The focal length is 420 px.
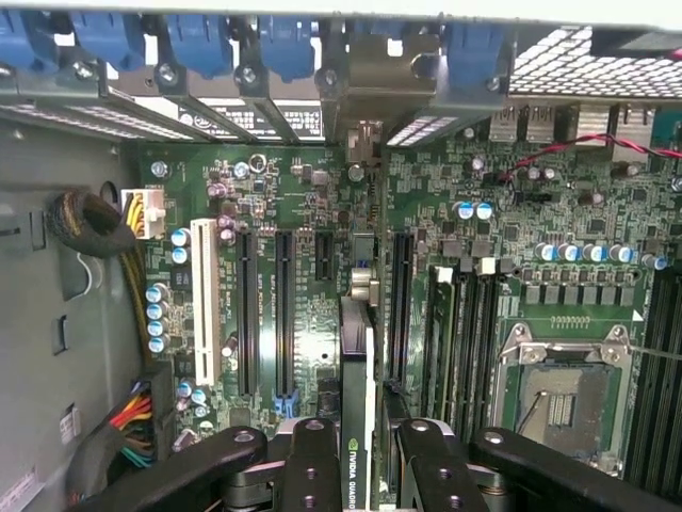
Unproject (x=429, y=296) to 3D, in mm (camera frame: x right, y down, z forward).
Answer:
(48, 19, 226)

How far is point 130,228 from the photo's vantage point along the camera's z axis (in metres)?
0.183

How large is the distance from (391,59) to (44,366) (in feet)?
0.536

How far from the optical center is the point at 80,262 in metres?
0.175

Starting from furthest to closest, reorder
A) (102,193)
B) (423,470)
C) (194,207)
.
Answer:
(194,207)
(102,193)
(423,470)

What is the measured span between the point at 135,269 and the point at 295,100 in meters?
0.146

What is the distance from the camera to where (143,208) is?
0.633 feet

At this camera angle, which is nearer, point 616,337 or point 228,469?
point 228,469

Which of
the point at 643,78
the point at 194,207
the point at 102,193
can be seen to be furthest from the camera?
the point at 194,207

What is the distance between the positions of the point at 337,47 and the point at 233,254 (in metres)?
0.139

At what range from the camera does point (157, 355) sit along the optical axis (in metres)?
0.227

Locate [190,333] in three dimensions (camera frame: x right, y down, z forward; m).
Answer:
(-0.081, 0.039, 0.227)

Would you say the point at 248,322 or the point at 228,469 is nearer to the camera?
the point at 228,469

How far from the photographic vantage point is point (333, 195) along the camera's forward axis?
0.713 feet

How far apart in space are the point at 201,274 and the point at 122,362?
2.38 inches

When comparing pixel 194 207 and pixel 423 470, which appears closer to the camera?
pixel 423 470

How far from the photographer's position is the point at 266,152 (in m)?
0.213

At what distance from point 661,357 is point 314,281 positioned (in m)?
0.199

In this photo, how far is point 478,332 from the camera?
0.228 meters

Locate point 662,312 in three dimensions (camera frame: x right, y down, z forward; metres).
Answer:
(0.177, 0.028, 0.228)

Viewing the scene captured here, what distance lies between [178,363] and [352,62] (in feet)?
0.607

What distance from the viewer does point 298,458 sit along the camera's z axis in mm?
92

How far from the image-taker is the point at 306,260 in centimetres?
22.2
